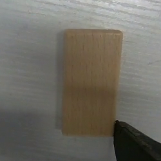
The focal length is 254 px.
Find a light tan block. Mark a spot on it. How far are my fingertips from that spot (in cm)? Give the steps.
Where the fingertips would meet: at (42, 127), depth ≈ 14.9 cm
Light tan block: at (92, 83), depth ≈ 13.5 cm
Forward = object depth - fingertip depth = 13.5 - 14.9 = -1.4 cm
Right of the fingertips ≈ 2.7 cm
Down from the fingertips ≈ -2.4 cm
Total distance = √(forward² + right² + down²) = √((-1.4)² + 2.7² + (-2.4)²) = 3.9 cm
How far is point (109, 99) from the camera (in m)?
0.138
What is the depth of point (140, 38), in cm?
14.0
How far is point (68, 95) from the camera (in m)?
0.137
